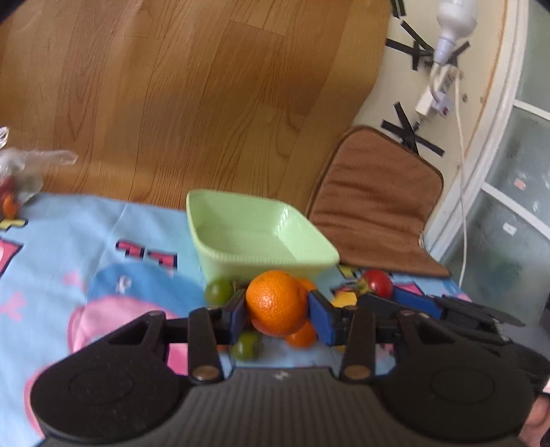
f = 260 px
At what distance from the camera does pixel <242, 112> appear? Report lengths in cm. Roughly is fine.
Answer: roughly 37 centimeters
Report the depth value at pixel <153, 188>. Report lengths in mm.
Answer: roughly 393 millimeters
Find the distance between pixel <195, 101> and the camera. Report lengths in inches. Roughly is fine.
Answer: roughly 13 inches
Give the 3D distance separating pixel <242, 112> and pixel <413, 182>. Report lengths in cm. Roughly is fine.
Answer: roughly 42 centimeters
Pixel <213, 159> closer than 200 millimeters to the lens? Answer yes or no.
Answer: no
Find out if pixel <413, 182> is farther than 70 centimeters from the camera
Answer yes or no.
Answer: no
